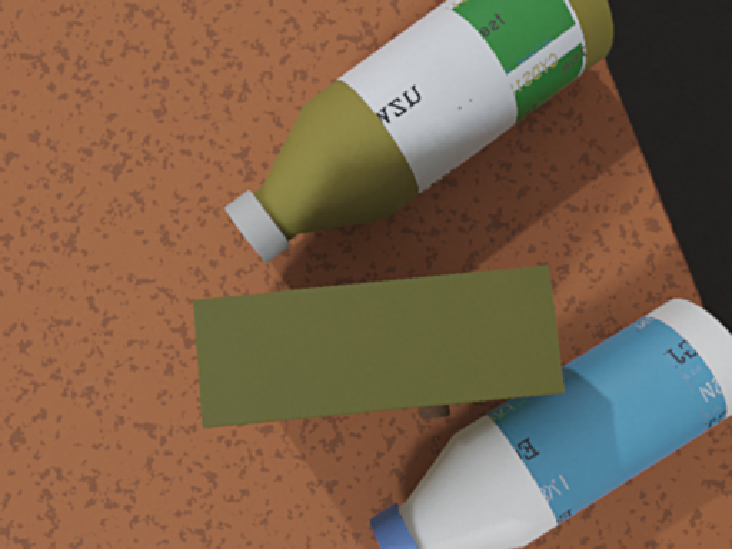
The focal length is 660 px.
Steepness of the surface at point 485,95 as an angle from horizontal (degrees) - 35 deg
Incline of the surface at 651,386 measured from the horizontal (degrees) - 16 deg
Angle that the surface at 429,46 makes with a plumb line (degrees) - 67 deg
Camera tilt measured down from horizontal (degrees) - 85 deg
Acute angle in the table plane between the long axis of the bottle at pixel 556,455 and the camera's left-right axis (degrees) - 31 deg
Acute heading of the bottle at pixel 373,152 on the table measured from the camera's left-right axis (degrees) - 37 deg
